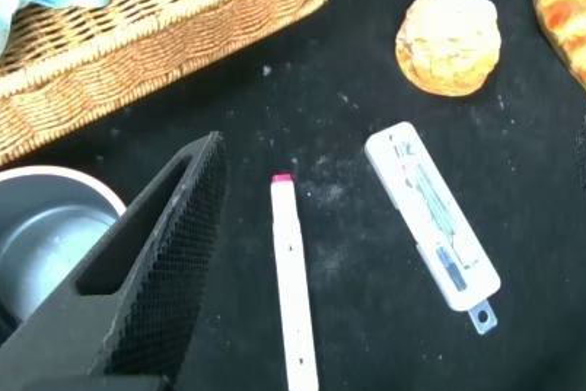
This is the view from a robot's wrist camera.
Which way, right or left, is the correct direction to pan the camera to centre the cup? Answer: Left.
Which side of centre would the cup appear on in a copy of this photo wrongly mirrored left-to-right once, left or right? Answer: Right.
